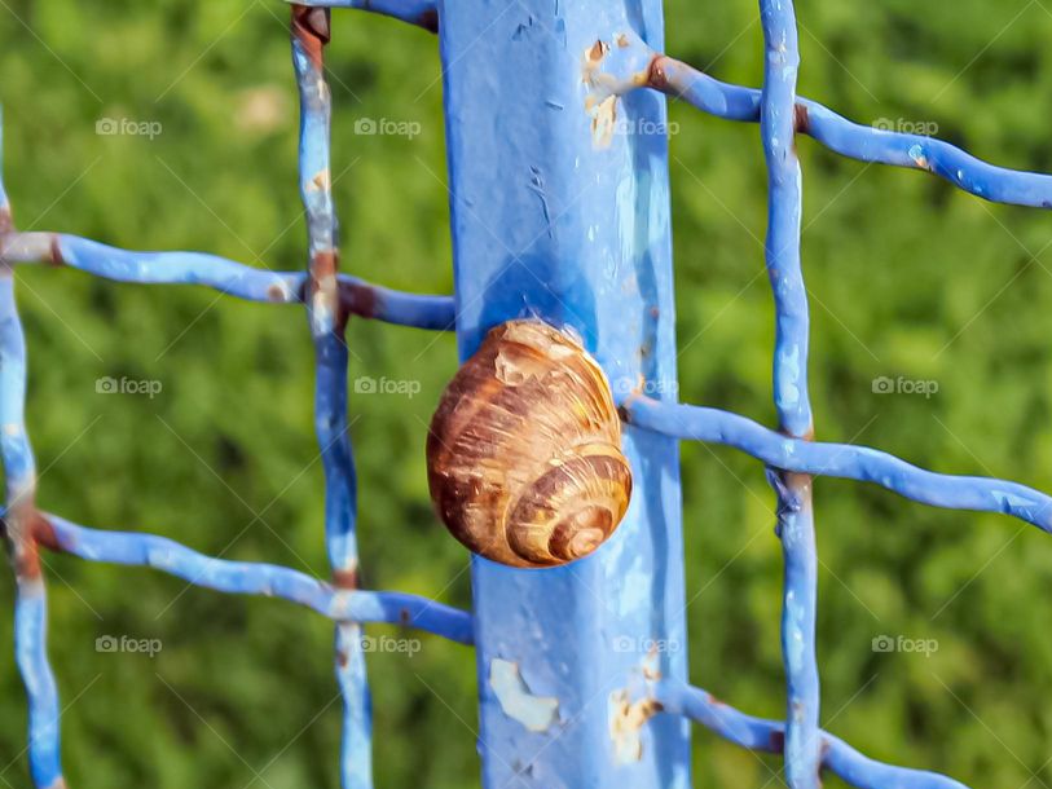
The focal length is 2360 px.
the camera and the brown shell at (x=528, y=450) more than 200 mm apart? (yes/no)

yes

Distance of the surface at (x=577, y=303) from the lens?

approximately 343 mm

How far is the surface at (x=488, y=348) from me, looking through this camera?

approximately 342 mm

So how far away from us is the surface at (x=322, y=307) in this picture?

approximately 359 mm

How far does the surface at (x=632, y=148) lie from the point of view of this shot?

approximately 344 mm

Now find how far the brown shell at (x=528, y=450) is from the surface at (x=632, y=148).

approximately 47 mm

